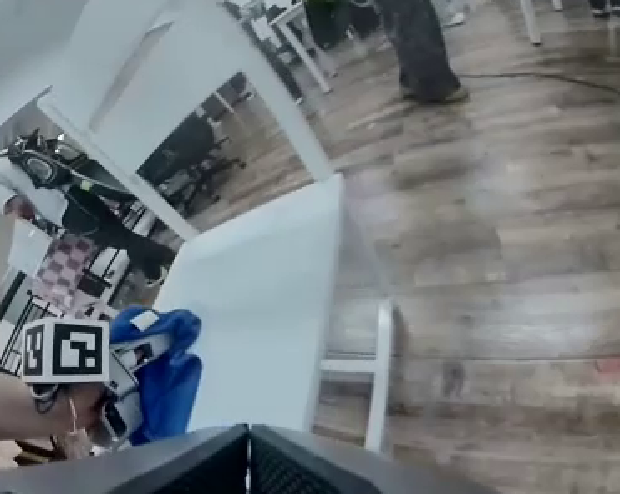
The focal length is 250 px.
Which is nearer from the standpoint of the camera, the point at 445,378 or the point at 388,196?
the point at 445,378

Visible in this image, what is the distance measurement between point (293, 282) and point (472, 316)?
506 mm

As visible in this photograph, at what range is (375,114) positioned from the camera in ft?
4.828

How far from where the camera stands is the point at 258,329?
26.6 centimetres

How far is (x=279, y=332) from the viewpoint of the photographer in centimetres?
24.8

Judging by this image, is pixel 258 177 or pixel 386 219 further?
pixel 258 177

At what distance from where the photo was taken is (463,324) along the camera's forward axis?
55.6 cm

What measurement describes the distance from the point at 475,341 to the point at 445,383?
118mm

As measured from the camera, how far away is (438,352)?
54.1 centimetres

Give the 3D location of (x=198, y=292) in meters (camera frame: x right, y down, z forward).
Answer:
(-0.184, 0.072, 0.381)

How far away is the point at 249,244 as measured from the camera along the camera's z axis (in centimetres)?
38.5

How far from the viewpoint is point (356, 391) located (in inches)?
22.49

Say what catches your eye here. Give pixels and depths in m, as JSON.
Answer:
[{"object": "cloth", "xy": [162, 362], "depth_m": 0.271}]

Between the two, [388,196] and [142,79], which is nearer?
[142,79]

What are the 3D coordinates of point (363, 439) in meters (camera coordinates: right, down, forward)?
(0.147, 0.438, 0.486)

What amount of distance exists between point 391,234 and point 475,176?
1.182 feet

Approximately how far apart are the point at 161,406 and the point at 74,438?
2.020 metres

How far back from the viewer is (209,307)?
338 millimetres
